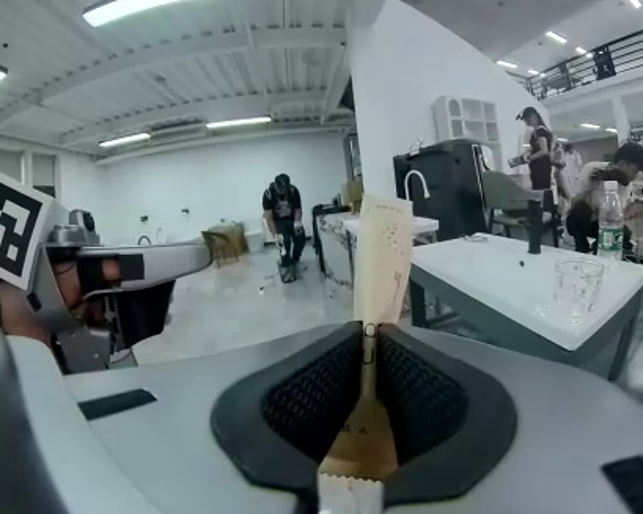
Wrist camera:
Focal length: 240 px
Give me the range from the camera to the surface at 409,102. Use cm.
240.0 cm
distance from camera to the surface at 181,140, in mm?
4320 mm
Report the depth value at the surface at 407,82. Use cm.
232.5 cm
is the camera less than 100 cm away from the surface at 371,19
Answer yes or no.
no
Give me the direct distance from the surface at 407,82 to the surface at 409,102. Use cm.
28.9 cm
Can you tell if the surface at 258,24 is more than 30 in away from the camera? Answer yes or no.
yes
